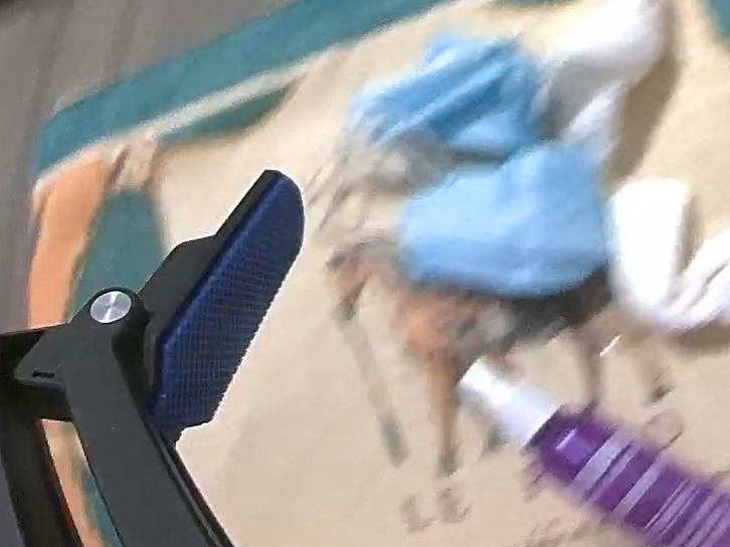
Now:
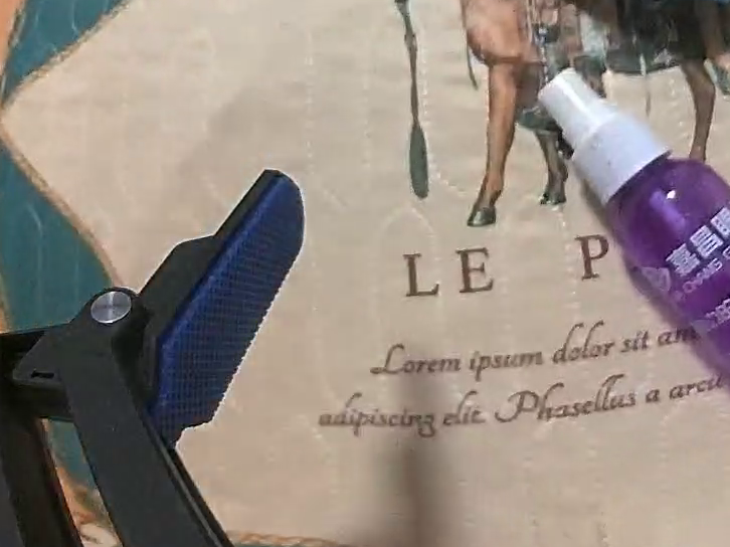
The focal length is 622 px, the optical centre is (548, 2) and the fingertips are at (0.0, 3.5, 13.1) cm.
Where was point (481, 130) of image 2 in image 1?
[433, 405]
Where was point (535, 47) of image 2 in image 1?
[457, 337]
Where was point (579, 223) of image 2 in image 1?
[514, 463]
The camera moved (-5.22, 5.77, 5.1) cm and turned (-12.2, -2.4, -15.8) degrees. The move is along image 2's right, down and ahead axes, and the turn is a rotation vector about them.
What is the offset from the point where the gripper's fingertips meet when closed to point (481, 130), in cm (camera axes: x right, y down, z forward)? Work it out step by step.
Match in image 1: (433, 405)
Lens distortion: too large to triangulate
Depth ≈ 17.9 cm
Right of the camera = (x − centre x) × depth ÷ focal length = (481 − 548) × 17.9 ÷ 622 = -1.9 cm
Down from the camera = (y − centre y) × depth ÷ focal length = (130 − 2) × 17.9 ÷ 622 = 3.7 cm
From the fingertips = (right, down, depth) − fingertips = (-1.9, 3.7, 17.9) − (0.0, 3.5, 13.1) = (-1.9, 0.2, 4.8) cm
Between the fingers? no
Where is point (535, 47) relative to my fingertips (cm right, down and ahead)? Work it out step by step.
Match in image 1: (457, 337)
Lens distortion: too large to triangulate
Depth ≈ 19.1 cm
Right of the camera = (x − centre x) × depth ÷ focal length = (535 − 548) × 19.1 ÷ 622 = -0.4 cm
Down from the camera = (y − centre y) × depth ÷ focal length = (47 − 2) × 19.1 ÷ 622 = 1.4 cm
From the fingertips = (right, down, depth) − fingertips = (-0.4, 1.4, 19.1) − (0.0, 3.5, 13.1) = (-0.4, -2.1, 6.0) cm
Between the fingers? no
